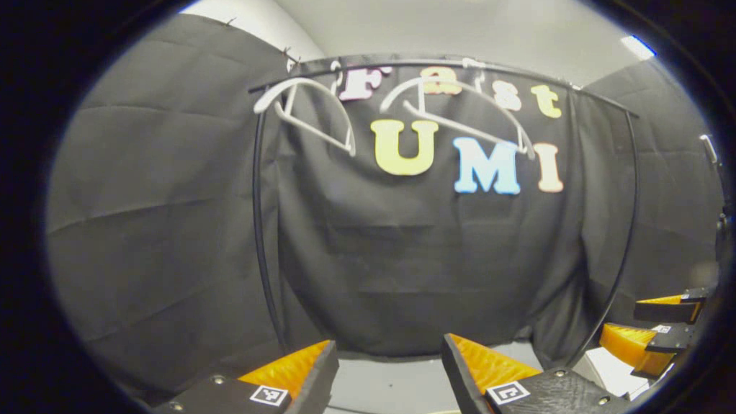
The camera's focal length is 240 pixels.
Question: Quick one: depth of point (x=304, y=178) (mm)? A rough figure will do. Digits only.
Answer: 1085

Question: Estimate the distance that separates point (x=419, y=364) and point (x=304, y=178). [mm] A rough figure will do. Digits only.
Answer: 1263

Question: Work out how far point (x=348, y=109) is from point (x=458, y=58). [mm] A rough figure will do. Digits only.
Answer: 801

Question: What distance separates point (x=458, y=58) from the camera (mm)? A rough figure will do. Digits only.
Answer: 1059

